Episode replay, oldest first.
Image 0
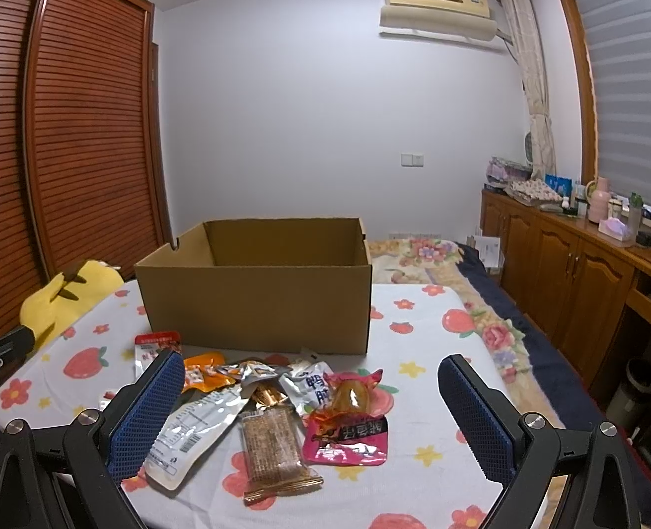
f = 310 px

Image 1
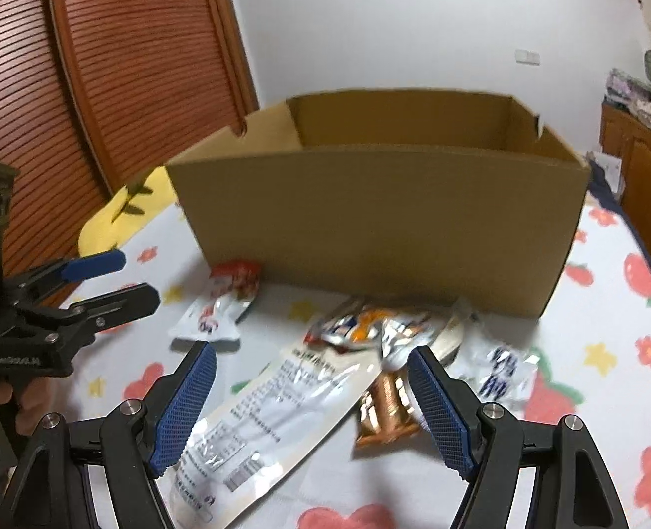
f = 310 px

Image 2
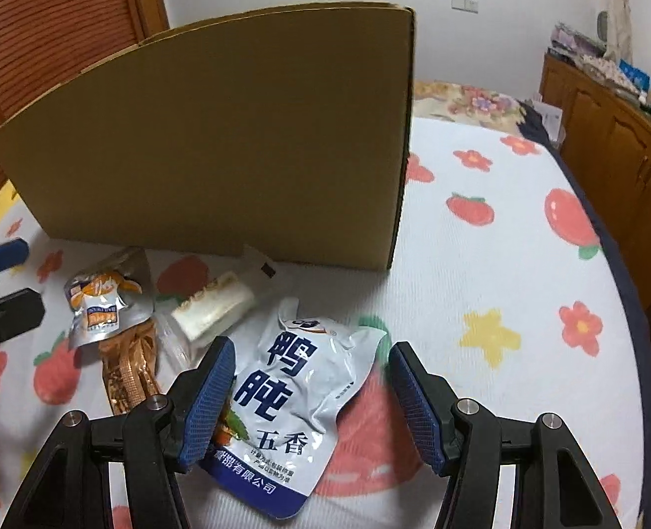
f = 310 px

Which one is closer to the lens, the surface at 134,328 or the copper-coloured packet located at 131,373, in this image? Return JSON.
{"estimate": "copper-coloured packet located at 131,373"}

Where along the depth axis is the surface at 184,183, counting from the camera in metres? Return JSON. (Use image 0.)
{"estimate_m": 2.23}

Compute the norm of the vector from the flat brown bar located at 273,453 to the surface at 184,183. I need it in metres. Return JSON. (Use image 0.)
{"estimate_m": 2.43}

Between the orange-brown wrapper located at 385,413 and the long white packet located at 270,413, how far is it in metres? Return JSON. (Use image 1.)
{"estimate_m": 0.06}

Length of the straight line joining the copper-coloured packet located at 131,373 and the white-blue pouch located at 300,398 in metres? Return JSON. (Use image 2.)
{"estimate_m": 0.08}

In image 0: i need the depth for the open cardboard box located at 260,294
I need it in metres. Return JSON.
{"estimate_m": 0.35}

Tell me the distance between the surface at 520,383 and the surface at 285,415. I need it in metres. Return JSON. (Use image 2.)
{"estimate_m": 0.10}

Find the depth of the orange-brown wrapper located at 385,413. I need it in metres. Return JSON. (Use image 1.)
{"estimate_m": 0.15}

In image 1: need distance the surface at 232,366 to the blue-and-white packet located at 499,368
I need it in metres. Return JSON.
{"estimate_m": 0.18}

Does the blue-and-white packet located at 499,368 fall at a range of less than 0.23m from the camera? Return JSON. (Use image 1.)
{"estimate": true}

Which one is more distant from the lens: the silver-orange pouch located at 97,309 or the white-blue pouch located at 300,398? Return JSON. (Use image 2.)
{"estimate": "silver-orange pouch"}

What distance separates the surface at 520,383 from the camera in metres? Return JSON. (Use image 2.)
{"estimate_m": 0.11}

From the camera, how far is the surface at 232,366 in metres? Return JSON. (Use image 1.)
{"estimate_m": 0.21}

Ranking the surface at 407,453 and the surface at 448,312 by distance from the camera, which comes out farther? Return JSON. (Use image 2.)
{"estimate": "surface at 448,312"}

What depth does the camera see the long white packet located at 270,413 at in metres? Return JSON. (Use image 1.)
{"estimate_m": 0.15}

